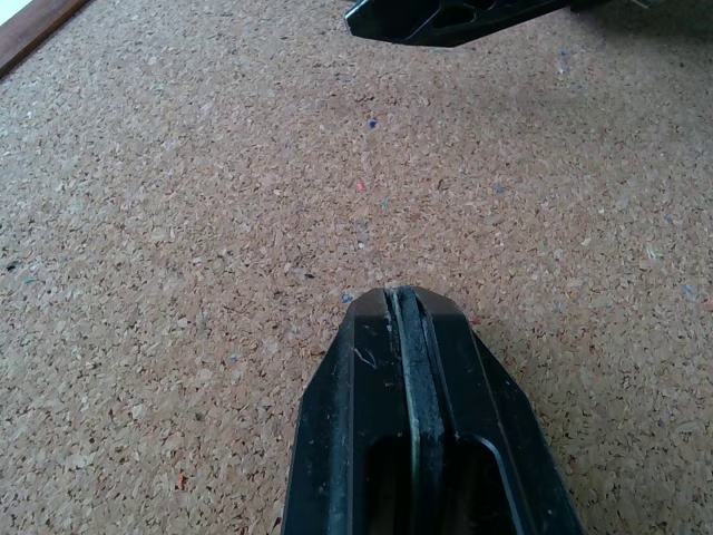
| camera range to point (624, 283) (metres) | 0.111 |
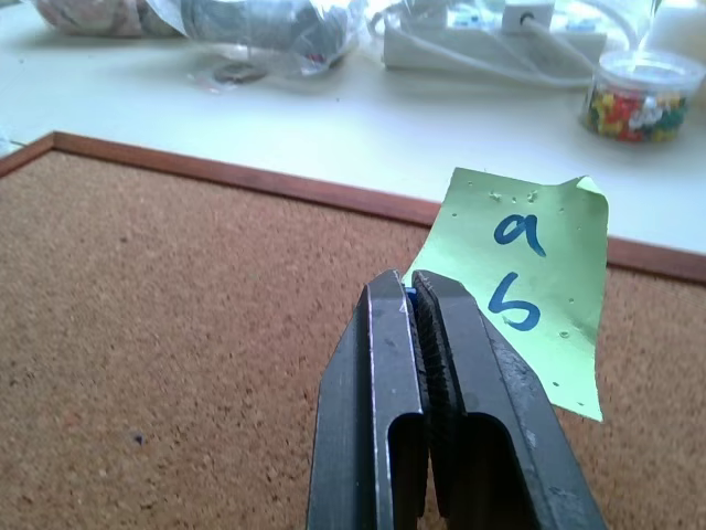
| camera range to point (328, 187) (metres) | 0.227 |
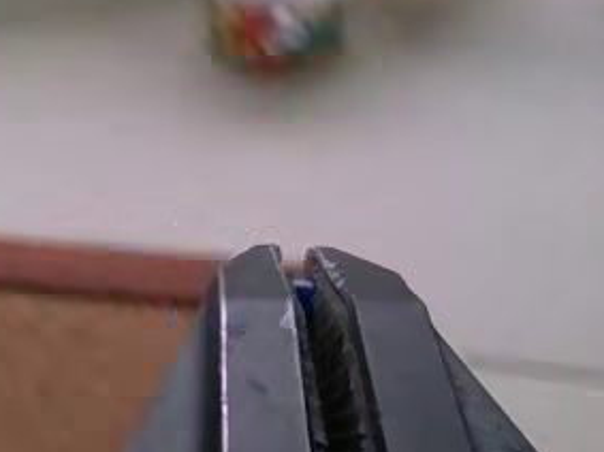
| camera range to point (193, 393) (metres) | 0.070 |
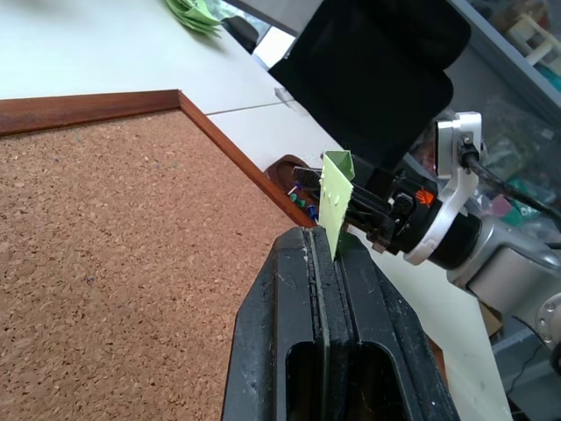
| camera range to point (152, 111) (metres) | 0.233 |
